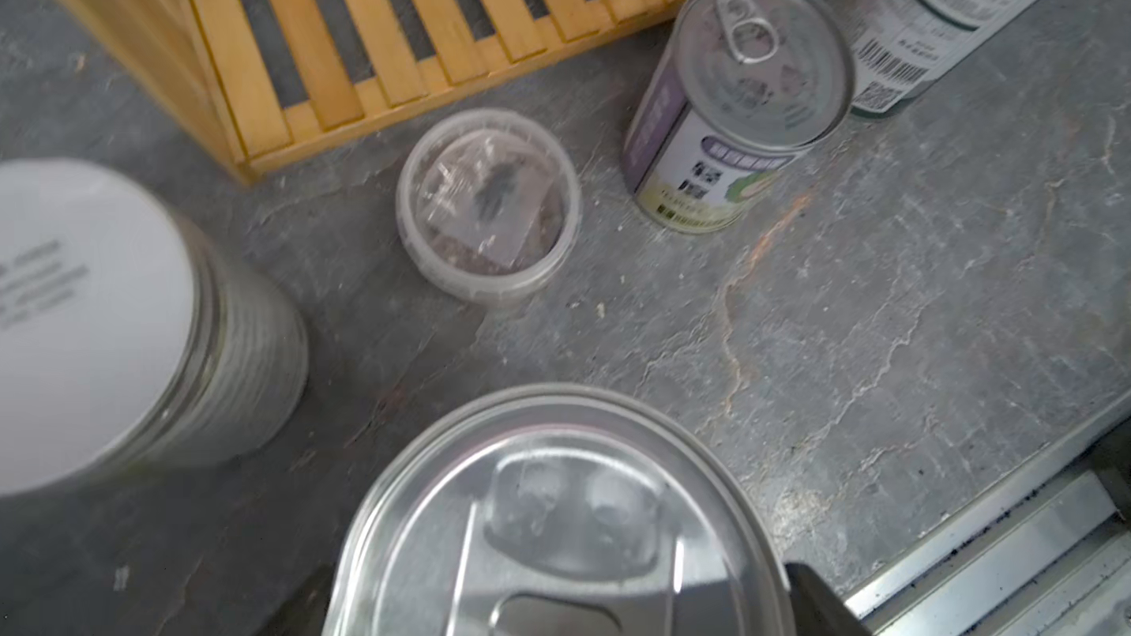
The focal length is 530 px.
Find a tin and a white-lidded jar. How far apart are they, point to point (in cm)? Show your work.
Tin: at (753, 83), depth ≈ 20.4 cm
White-lidded jar: at (58, 343), depth ≈ 13.6 cm
Difference across the image ≈ 22.3 cm
Depth difference = 20.4 - 13.6 = 6.8 cm
Straight-line distance = √(difference across the image² + depth difference²) = √(22.3² + 6.8²) = 23.3 cm
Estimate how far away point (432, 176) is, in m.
0.20
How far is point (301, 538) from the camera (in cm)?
22.0
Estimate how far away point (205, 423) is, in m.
0.16
